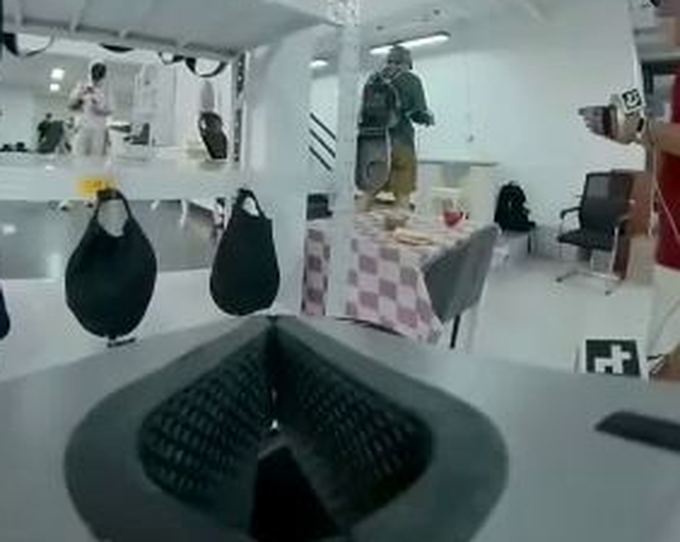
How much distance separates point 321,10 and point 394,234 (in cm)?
91.0

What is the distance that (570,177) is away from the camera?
11.810ft

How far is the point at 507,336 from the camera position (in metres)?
2.410

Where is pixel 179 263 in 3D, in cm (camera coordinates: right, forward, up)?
(-121.1, 267.6, 0.6)

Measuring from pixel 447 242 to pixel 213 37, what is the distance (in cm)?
111.9

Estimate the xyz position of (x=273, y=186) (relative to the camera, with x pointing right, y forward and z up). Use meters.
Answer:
(-0.137, 0.746, 0.173)

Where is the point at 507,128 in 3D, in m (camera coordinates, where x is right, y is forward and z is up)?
(1.940, 3.823, 1.462)

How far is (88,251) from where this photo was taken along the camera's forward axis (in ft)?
1.630

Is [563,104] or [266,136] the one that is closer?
[266,136]

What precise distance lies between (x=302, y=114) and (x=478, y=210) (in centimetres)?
335.8

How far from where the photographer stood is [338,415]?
99mm

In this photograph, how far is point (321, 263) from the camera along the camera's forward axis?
1.507 metres

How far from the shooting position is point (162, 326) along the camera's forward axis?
0.874m

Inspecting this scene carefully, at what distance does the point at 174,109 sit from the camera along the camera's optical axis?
12.342ft

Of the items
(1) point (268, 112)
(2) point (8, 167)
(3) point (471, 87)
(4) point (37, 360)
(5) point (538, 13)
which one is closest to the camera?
(2) point (8, 167)

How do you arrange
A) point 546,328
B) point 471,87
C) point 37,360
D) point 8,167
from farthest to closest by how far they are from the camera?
point 471,87 → point 546,328 → point 37,360 → point 8,167

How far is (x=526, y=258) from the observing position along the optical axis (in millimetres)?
3973

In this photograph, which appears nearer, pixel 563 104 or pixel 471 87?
pixel 563 104

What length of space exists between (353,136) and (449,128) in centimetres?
385.6

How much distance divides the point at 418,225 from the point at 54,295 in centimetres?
140.7

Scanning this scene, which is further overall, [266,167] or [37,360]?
[266,167]

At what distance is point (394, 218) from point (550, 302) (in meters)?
2.006

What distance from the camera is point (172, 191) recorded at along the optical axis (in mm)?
595
